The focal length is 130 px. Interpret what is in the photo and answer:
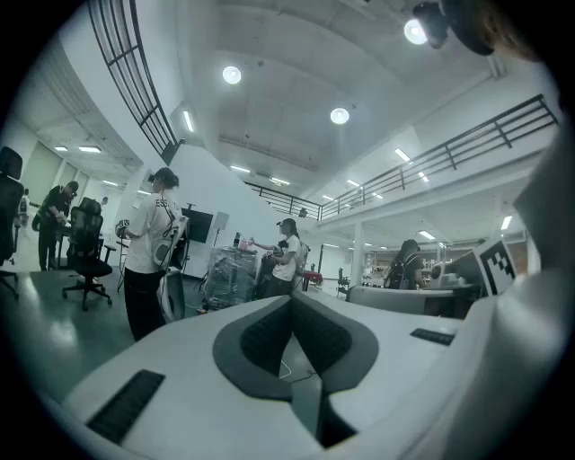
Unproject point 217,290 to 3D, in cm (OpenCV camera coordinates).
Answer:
(-99.7, 88.0, 164.0)

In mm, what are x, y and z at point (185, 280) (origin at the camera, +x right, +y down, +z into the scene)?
(-2461, 1268, 2603)

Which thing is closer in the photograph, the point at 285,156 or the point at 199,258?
the point at 199,258

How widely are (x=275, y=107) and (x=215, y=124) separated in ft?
8.567

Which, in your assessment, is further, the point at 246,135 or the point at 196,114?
the point at 246,135

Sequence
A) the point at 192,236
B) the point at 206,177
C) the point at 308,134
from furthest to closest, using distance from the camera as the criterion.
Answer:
the point at 308,134, the point at 206,177, the point at 192,236

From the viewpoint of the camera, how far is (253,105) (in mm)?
3732

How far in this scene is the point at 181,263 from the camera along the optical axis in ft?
3.141

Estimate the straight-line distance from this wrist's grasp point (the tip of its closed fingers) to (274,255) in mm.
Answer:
1630

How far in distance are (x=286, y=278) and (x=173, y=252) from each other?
123.8cm

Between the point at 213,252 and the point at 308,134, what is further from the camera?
the point at 308,134

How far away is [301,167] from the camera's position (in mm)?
6565

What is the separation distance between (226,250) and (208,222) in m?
1.465

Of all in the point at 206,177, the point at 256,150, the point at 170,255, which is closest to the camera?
the point at 170,255

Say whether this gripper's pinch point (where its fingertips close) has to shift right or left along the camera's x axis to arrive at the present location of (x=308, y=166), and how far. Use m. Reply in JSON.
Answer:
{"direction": "right", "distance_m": 0.913}

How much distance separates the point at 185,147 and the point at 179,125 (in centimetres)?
203.4

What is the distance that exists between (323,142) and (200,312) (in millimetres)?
6252

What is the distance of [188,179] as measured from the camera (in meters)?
2.909

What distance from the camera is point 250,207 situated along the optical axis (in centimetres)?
341.4

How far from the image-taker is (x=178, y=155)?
2.924 m

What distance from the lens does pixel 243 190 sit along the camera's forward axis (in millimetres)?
3395

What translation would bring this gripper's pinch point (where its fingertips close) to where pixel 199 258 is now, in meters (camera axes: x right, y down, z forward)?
(-2.100, 0.674, 2.654)

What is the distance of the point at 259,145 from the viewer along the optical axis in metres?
5.636

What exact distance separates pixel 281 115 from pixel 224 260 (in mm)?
5070

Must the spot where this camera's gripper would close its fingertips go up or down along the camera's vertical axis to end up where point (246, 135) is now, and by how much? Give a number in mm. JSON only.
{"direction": "up", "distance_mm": 3953}

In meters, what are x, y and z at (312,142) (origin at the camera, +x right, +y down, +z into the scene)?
(0.901, -3.483, 5.014)

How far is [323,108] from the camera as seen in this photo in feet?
11.599
